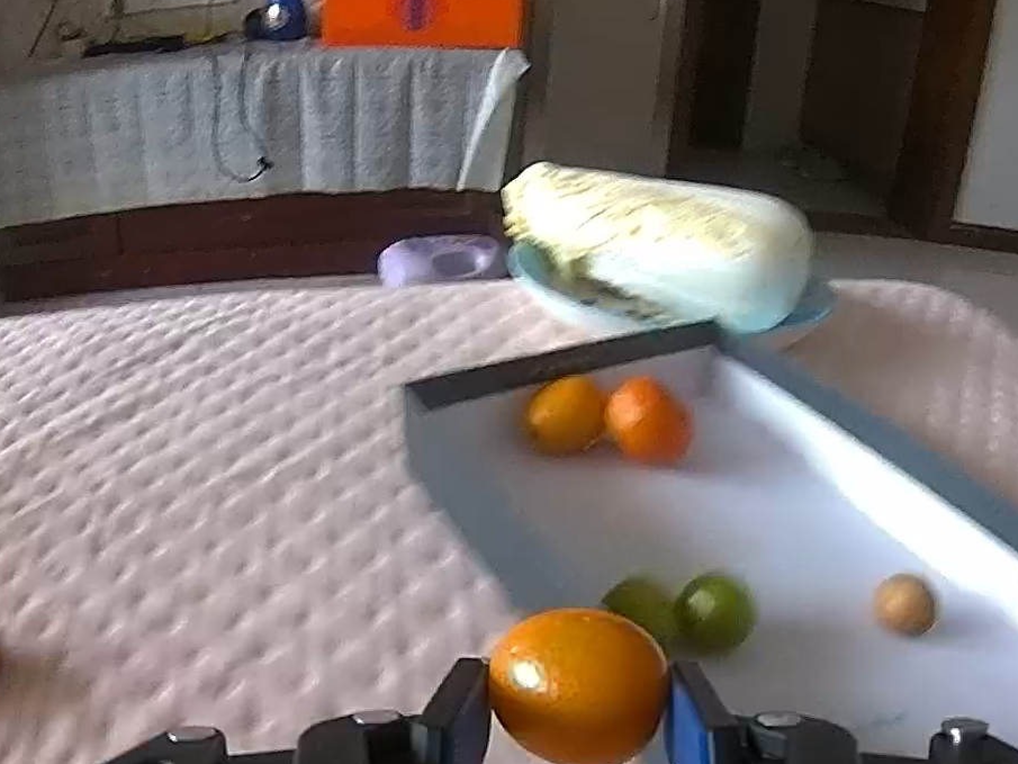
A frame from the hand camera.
Measured across, the green fruit @ 714,609 comes to 0.026 metres.
distance from the orange @ 577,684 to the tray @ 795,492 is roughly 0.251 metres
Along the camera's viewing axis, the orange @ 577,684 is 0.139 metres out.
Measured from the camera, the tray @ 795,492 is 0.368 metres away.
